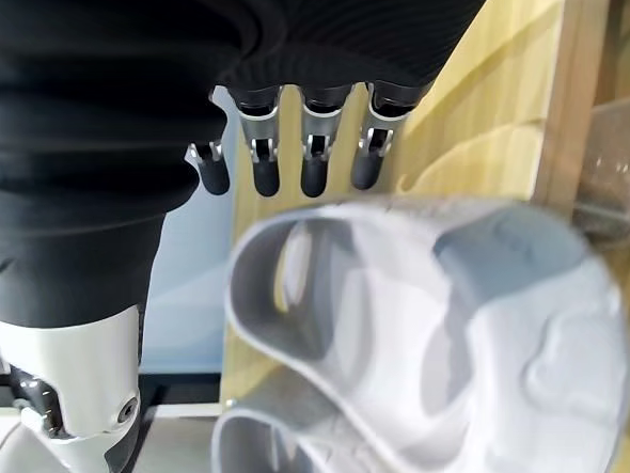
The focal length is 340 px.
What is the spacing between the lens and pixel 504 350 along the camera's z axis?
0.078 m

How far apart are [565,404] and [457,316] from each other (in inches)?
1.32

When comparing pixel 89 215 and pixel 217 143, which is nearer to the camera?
pixel 89 215

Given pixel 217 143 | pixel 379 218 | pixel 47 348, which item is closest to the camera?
pixel 47 348

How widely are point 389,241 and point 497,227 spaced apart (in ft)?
0.122

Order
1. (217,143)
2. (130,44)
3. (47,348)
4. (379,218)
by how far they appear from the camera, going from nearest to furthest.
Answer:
(130,44) < (47,348) < (379,218) < (217,143)

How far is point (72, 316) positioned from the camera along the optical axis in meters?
0.062

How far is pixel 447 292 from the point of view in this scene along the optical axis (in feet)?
0.344

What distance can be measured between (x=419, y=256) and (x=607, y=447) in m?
0.060

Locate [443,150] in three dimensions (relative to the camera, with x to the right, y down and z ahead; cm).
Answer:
(5.3, -3.5, 14.5)

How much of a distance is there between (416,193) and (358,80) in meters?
0.091

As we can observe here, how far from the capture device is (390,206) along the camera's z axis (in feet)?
0.302

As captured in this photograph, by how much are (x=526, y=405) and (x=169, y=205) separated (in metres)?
0.087

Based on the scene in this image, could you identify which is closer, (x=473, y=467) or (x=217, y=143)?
(x=473, y=467)

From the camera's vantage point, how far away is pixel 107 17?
38mm

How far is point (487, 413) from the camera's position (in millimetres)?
76

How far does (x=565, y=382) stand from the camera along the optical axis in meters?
0.077

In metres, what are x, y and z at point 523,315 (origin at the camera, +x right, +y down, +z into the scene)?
(0.047, 0.018, 0.079)

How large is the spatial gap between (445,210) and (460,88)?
0.076m

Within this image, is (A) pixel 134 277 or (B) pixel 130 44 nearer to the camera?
(B) pixel 130 44

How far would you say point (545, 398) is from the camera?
0.251 ft

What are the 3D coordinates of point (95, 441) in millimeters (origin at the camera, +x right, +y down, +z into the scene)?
(-58, 54, 83)

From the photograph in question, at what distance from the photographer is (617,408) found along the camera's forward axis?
0.076m
